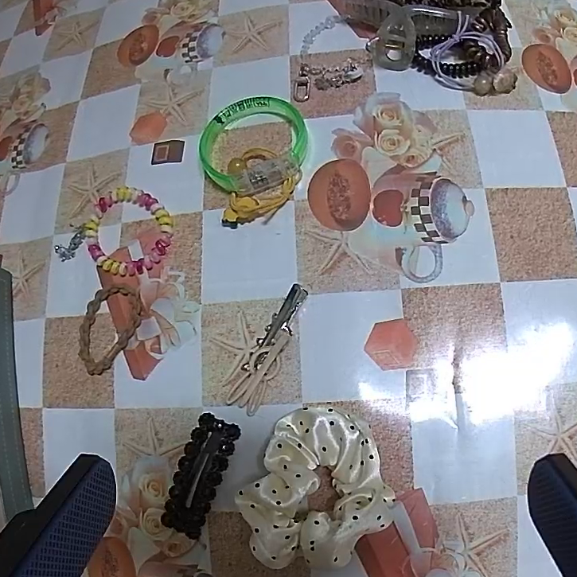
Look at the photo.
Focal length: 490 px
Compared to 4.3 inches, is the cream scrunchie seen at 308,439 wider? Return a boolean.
False
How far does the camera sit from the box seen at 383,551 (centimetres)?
That's 27.3 centimetres.
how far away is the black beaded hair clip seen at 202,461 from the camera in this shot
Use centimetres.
I'd estimate 28.7 centimetres.
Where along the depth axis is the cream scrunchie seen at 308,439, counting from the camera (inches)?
I'd say 10.7 inches.
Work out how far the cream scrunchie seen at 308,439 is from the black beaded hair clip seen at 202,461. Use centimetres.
Just about 7.0 centimetres.
